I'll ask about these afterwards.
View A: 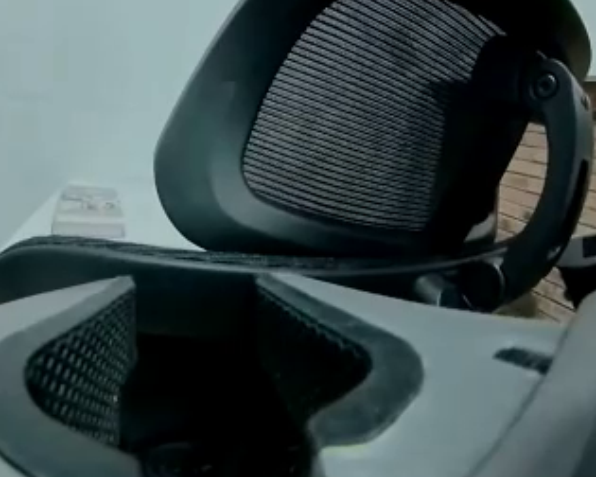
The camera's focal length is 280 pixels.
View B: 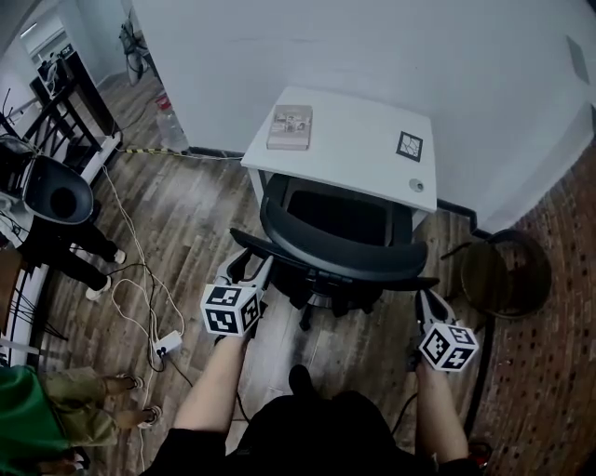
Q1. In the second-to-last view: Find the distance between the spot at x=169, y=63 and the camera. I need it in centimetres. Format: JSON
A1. {"estimate_cm": 85.6}

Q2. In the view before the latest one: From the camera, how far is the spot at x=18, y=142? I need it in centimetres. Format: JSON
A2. {"estimate_cm": 68.8}

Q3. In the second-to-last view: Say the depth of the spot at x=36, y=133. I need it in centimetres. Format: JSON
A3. {"estimate_cm": 71.3}

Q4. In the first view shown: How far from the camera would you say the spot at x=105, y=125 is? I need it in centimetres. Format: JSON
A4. {"estimate_cm": 83.7}

